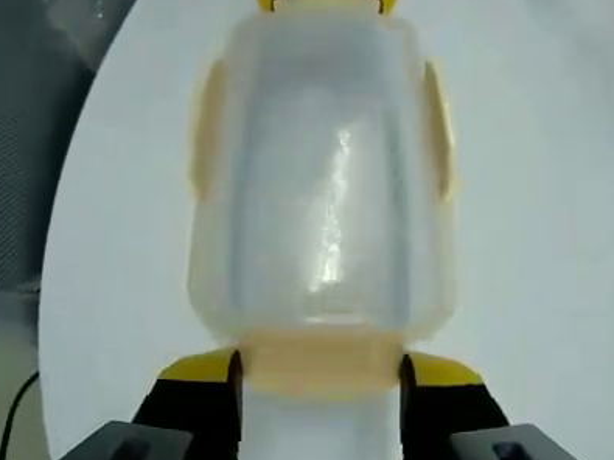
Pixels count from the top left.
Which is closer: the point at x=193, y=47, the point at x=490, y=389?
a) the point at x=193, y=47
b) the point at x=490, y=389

b) the point at x=490, y=389

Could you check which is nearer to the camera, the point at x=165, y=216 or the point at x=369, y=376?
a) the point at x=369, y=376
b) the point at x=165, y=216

a) the point at x=369, y=376

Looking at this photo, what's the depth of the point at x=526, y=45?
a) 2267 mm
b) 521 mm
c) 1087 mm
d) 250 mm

d) 250 mm

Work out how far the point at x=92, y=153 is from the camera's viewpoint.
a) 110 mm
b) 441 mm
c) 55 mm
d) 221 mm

d) 221 mm

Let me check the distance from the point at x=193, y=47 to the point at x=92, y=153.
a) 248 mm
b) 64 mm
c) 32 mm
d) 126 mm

d) 126 mm

